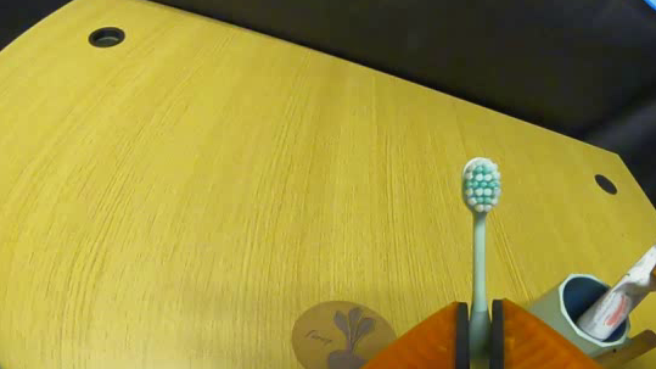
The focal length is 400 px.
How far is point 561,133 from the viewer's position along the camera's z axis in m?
0.655

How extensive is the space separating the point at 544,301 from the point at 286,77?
44.0cm

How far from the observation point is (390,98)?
22.08 inches

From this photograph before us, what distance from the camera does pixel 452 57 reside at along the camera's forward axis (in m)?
0.561

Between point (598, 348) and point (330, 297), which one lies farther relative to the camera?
point (330, 297)

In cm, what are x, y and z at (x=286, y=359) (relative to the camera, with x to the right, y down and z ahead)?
(-4.1, 13.9, 25.6)

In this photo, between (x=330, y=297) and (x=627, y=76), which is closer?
(x=330, y=297)

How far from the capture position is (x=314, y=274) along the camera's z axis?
12.54 inches

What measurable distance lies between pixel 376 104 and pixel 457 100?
0.172m

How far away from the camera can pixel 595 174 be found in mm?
578

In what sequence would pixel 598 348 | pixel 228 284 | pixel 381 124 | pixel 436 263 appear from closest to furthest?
pixel 598 348
pixel 228 284
pixel 436 263
pixel 381 124

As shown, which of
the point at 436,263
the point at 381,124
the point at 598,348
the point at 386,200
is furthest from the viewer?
the point at 381,124

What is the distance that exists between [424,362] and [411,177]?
0.360 m

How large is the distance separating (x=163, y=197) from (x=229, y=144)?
10.5 cm

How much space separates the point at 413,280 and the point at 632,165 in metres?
0.687

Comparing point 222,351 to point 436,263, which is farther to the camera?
point 436,263

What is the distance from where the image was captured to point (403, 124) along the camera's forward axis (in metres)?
0.523

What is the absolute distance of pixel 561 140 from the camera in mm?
634

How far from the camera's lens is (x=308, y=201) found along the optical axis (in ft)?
1.244

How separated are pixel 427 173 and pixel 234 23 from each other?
0.401m

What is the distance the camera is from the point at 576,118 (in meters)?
0.620

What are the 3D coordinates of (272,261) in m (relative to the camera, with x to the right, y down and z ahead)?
(-0.050, 0.070, 0.318)

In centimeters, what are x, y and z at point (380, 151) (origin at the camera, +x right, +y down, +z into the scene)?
(6.3, -4.5, 46.8)
